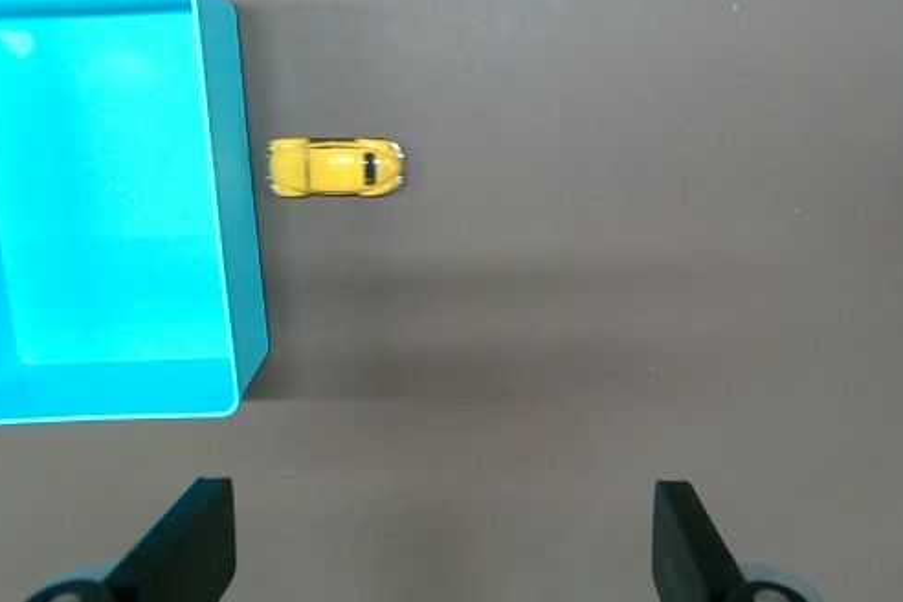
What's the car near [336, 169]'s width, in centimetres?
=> about 4.3 cm
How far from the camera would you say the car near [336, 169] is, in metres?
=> about 0.558 m
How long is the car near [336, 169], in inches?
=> about 4.2 in
